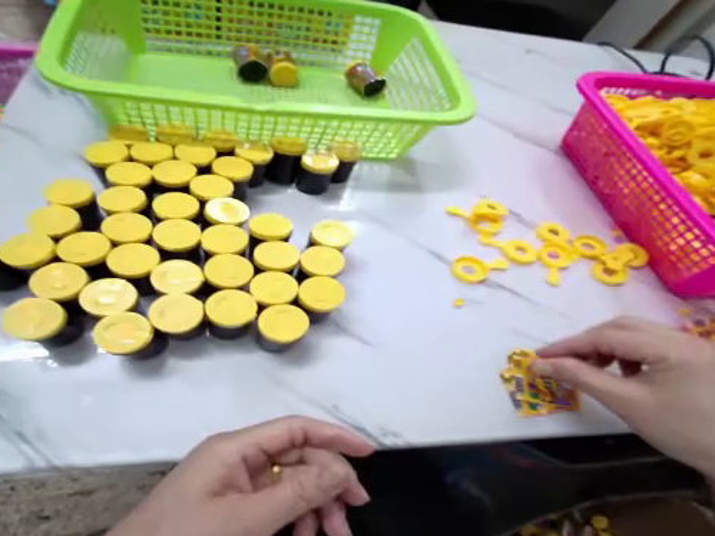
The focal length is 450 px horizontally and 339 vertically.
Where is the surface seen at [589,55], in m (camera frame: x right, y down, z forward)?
(0.370, -0.455, 0.776)

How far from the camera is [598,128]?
1.608 ft

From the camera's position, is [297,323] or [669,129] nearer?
[297,323]

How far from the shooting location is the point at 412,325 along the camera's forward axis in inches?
13.64

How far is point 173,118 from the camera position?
1.160ft

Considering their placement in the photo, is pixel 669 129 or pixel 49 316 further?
pixel 669 129

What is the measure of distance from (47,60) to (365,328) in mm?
340

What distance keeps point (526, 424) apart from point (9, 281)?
0.377 metres

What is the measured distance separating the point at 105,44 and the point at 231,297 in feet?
1.251

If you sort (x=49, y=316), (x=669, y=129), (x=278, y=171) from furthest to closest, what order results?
1. (x=669, y=129)
2. (x=278, y=171)
3. (x=49, y=316)

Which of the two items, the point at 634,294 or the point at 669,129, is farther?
the point at 669,129

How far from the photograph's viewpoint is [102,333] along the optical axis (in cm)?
23.9

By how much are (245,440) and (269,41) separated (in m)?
0.520

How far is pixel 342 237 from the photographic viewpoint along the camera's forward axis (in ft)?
1.087

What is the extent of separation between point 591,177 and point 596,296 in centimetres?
18.6

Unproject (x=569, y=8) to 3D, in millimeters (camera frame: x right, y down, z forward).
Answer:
(749, -1233, 1718)

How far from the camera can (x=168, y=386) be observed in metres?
0.273

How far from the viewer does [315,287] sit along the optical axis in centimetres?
29.3

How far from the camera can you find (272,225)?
315mm

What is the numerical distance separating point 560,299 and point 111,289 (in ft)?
1.159

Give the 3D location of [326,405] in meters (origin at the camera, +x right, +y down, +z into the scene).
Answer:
(-0.022, 0.120, 0.291)

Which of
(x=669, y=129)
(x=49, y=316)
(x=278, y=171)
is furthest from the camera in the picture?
(x=669, y=129)

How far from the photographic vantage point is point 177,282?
269 millimetres
